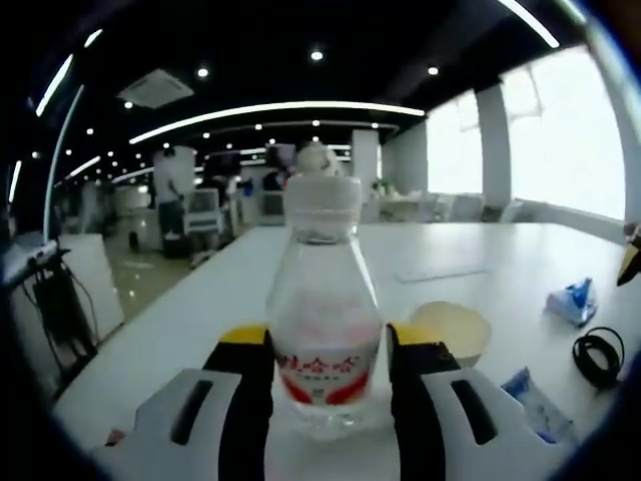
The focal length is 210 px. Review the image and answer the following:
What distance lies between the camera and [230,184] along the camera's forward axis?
305.8 centimetres

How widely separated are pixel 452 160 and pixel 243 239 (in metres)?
3.924

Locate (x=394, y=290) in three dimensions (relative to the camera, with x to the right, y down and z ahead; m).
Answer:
(0.113, 0.097, 0.351)

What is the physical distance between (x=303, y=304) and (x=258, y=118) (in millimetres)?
5389

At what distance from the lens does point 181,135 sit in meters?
4.093

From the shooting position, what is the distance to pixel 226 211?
10.750ft

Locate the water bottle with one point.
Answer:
(323, 320)

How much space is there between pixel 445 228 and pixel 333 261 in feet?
3.178

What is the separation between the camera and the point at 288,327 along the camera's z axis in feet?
0.257

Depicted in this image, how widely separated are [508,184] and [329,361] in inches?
124.48

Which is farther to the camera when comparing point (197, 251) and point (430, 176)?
point (430, 176)

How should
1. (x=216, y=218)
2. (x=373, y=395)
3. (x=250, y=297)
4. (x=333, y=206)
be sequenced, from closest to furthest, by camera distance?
(x=333, y=206) < (x=373, y=395) < (x=250, y=297) < (x=216, y=218)

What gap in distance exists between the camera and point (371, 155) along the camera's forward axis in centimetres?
542.5

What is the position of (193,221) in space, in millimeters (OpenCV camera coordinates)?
(-1665, -157, 2234)

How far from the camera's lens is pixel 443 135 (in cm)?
343.1

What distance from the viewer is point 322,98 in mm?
3562

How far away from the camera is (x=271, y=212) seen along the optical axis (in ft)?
7.967

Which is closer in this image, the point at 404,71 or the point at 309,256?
the point at 309,256
